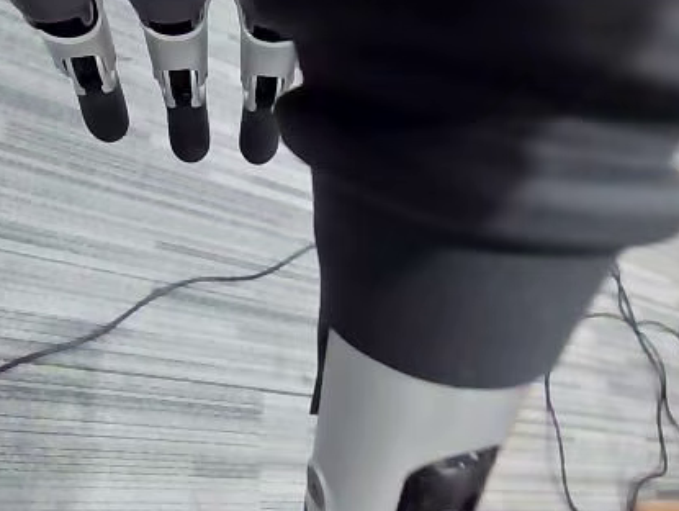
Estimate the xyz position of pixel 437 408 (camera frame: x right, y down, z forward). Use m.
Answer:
(0.013, 0.022, 0.075)

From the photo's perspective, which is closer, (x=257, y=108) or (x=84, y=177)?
(x=257, y=108)

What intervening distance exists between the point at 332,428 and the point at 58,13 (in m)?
0.100

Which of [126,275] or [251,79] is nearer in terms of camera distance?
[251,79]

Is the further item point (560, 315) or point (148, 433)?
point (148, 433)

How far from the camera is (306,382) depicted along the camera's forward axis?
29.82 inches

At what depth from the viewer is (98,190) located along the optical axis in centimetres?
64.5

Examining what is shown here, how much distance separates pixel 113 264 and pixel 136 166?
0.501ft

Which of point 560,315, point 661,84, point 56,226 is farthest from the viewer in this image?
point 56,226

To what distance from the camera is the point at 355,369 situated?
7.9 cm

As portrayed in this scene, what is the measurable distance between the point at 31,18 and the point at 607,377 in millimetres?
1350

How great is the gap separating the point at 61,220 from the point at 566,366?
1.043 metres

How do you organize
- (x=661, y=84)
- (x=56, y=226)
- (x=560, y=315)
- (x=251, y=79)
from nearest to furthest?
(x=661, y=84)
(x=560, y=315)
(x=251, y=79)
(x=56, y=226)

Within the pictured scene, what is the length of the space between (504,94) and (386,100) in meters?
0.013

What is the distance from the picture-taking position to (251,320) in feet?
2.394

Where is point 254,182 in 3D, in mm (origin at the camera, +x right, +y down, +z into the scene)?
(-143, -121, 805)

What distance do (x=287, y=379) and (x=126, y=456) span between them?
239mm

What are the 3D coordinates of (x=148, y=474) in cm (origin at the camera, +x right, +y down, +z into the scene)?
(-23.3, 26.3, 59.8)

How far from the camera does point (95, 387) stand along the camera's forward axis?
1.918 ft

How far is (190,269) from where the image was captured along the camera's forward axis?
0.694m

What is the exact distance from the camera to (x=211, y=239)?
2.384 feet

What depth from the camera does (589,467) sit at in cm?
109.8

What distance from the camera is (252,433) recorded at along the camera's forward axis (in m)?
0.687
